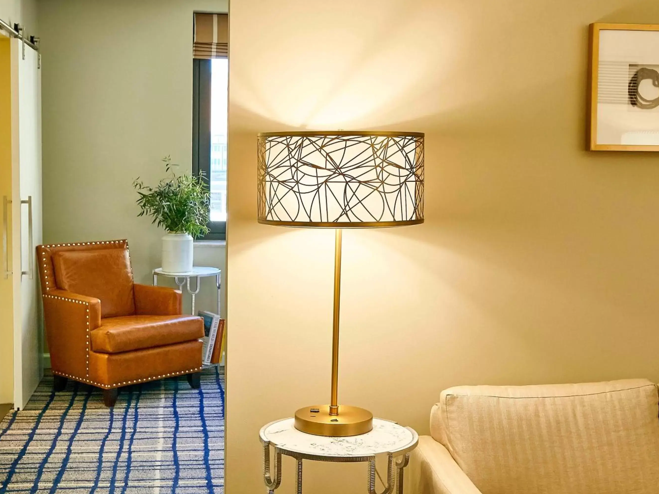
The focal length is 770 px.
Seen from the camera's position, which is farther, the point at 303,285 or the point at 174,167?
the point at 174,167

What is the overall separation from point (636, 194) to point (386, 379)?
3.06 feet

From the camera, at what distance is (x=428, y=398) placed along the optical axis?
7.50 ft

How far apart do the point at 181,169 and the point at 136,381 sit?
65.4 inches

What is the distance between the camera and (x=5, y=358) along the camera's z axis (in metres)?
4.62

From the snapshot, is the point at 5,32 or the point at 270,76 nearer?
the point at 270,76

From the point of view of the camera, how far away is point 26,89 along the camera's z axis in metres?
4.54

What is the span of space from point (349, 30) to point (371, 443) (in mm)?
1133

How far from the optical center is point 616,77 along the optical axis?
221cm

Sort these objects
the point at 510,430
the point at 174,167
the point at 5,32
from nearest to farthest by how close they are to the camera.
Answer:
the point at 510,430, the point at 5,32, the point at 174,167

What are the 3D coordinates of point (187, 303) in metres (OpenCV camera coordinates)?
(-1.05, 0.42, 5.68)

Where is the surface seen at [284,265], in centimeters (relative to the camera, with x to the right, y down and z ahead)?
(-13, 5, 220)

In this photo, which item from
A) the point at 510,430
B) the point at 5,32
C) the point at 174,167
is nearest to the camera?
the point at 510,430

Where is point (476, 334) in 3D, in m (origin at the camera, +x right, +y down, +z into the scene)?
(0.44, 0.26, 2.28)

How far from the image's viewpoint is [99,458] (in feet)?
12.2

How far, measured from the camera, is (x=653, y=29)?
2.20 meters

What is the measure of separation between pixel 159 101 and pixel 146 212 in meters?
0.83

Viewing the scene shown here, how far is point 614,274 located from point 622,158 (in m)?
0.35

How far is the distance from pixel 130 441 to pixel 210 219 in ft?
7.42

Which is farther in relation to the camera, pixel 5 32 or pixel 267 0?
pixel 5 32

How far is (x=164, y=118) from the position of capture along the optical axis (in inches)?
218

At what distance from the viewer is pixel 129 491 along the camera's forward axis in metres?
3.30

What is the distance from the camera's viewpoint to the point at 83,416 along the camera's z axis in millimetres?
4382
